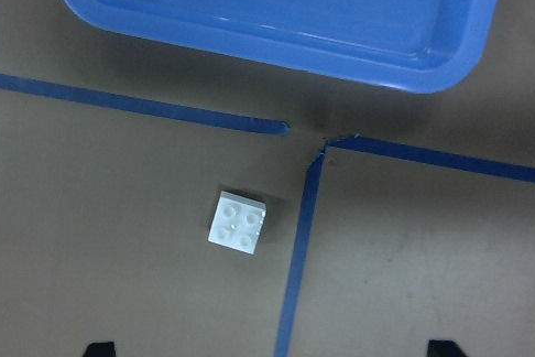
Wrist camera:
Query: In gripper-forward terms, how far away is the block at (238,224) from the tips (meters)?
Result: ~0.181 m
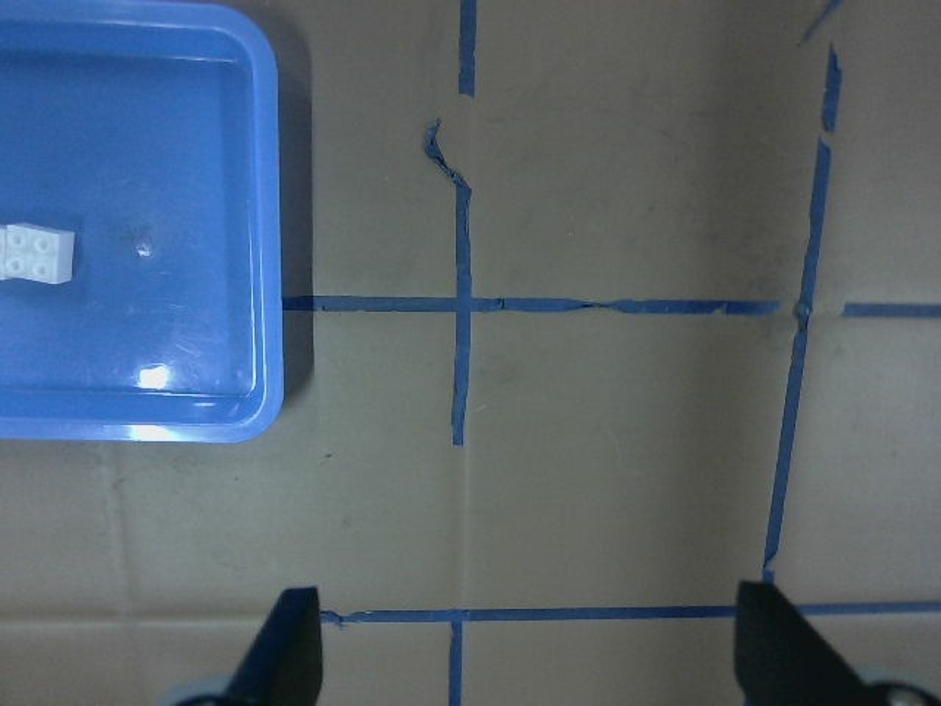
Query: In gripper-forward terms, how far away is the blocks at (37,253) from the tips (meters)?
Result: ~0.274 m
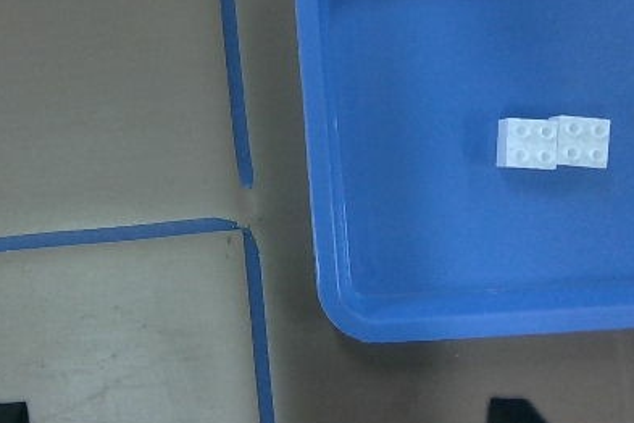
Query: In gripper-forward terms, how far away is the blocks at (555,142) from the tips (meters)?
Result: ~0.328 m
